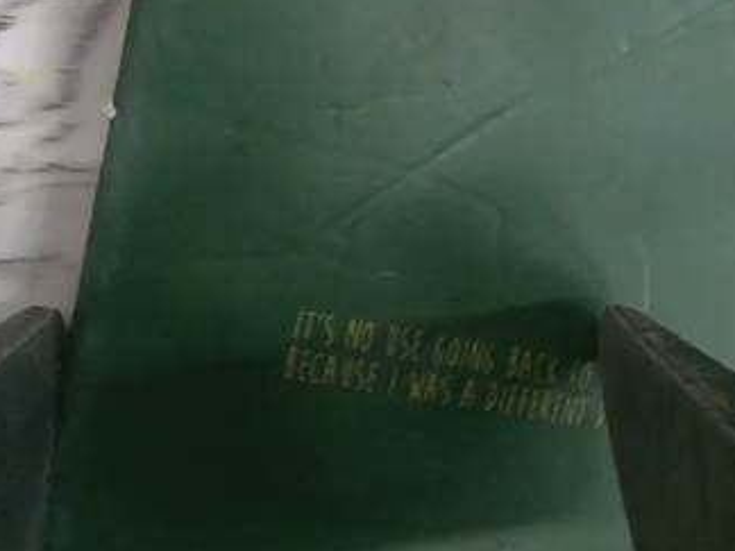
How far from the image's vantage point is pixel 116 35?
147 millimetres

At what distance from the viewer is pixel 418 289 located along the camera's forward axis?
14.6 centimetres

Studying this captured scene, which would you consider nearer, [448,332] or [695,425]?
[695,425]

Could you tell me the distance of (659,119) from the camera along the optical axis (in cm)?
14.7

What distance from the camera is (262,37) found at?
0.135 meters

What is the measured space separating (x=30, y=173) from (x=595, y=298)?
8.8 cm

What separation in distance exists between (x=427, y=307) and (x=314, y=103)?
0.035 metres

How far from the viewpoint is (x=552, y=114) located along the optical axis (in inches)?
5.67

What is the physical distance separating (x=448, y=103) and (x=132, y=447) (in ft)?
0.220

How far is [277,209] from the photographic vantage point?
140 mm

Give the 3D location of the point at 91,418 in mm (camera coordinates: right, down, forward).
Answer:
(-39, 20, 141)

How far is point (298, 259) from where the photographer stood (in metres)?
0.142

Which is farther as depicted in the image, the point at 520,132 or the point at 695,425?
the point at 520,132

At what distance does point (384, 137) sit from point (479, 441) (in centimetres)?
4.9

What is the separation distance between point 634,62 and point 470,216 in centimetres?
3.4

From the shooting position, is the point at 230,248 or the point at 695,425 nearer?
the point at 695,425

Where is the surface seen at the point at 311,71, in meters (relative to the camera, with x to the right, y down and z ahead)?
(-0.008, -0.029, 0.137)

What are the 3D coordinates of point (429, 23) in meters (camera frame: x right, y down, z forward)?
(0.009, -0.036, 0.138)

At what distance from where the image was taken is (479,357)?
5.89 inches

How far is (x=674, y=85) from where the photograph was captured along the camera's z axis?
0.146m

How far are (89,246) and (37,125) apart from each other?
22 mm
